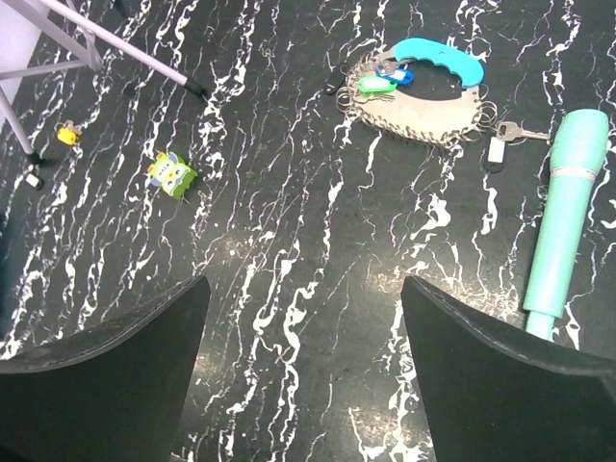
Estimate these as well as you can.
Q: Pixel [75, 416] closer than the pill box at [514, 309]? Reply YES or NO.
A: This image doesn't seem to have a pill box in it.
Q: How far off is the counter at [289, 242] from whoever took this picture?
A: The counter at [289, 242] sits about 47.4 centimeters away.
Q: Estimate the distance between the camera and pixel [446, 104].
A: Depth: 44.6 centimeters.
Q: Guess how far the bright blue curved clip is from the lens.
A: Its depth is about 45.4 centimeters.
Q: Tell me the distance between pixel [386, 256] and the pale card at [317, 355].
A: I can't answer that: there isn't a pale card in the photo.
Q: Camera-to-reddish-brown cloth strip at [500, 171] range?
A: I can't answer that: there isn't a reddish-brown cloth strip in the photo.
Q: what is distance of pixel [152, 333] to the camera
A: 9.6 centimeters, roughly.
